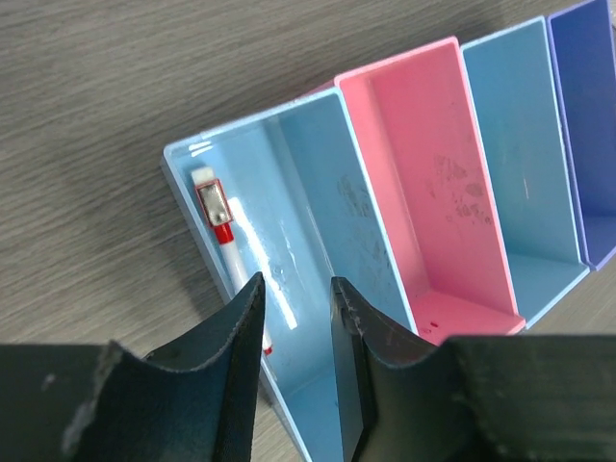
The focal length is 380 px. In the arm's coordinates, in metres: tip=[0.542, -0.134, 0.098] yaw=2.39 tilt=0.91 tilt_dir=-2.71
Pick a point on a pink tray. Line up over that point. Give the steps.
Pink tray: at (409, 105)
Spot straight below the gripper: (244, 258)
Gap right in the image ≈ 0.091 m
Gap up in the image ≈ 0.090 m
Image right, in the arm's axes = (cos(yaw), sin(yaw)) = (cos(2.39), sin(2.39)) = (-0.731, 0.683)
Image up, in the arm's axes = (-sin(yaw), cos(yaw)) = (-0.683, -0.731)
Move = gap right × image right + gap up × image up = 0.091 × (-0.731, 0.683) + 0.090 × (-0.683, -0.731) = (-0.128, -0.004) m
Target = tip + move = (0.542, -0.134) + (-0.128, -0.004) = (0.414, -0.138) m
Length of the move = √((-0.128)² + (-0.004)²) = 0.128 m
Already lined up (within 0.02 m)? 0.128 ≥ 0.02, so no
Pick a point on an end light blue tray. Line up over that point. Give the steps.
End light blue tray: at (507, 62)
Spot straight below the gripper: (244, 258)
Gap right in the image ≈ 0.155 m
Gap up in the image ≈ 0.121 m
Image right, in the arm's axes = (cos(yaw), sin(yaw)) = (cos(2.39), sin(2.39)) = (-0.731, 0.683)
Image up, in the arm's axes = (-sin(yaw), cos(yaw)) = (-0.683, -0.731)
Move = gap right × image right + gap up × image up = 0.155 × (-0.731, 0.683) + 0.121 × (-0.683, -0.731) = (-0.196, 0.017) m
Target = tip + move = (0.542, -0.134) + (-0.196, 0.017) = (0.346, -0.117) m
Length of the move = √((-0.196)² + 0.017²) = 0.197 m
Already lined up (within 0.02 m)? 0.197 ≥ 0.02, so no
